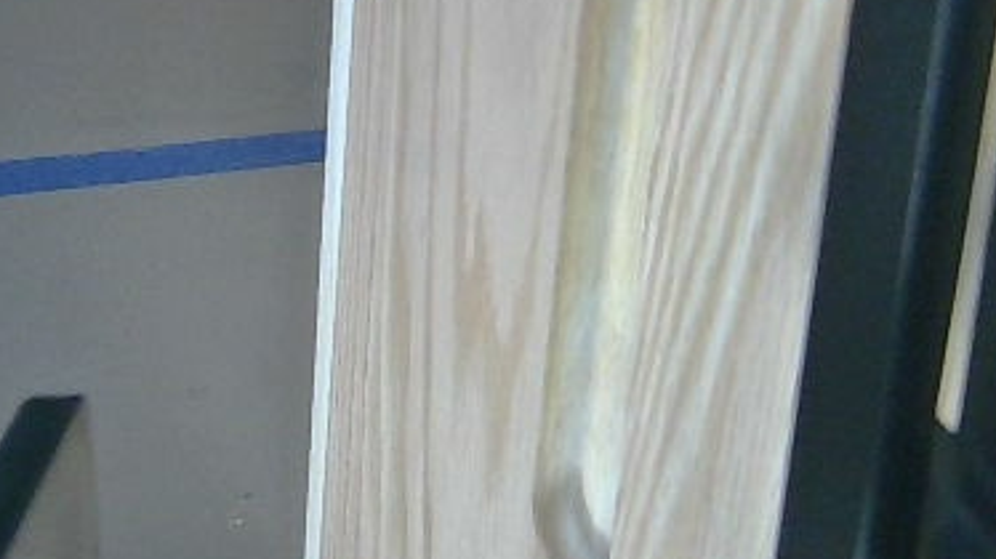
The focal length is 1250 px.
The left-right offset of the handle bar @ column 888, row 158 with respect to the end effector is 1.4 inches to the right.
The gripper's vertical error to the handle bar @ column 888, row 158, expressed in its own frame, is 1.7 inches up.
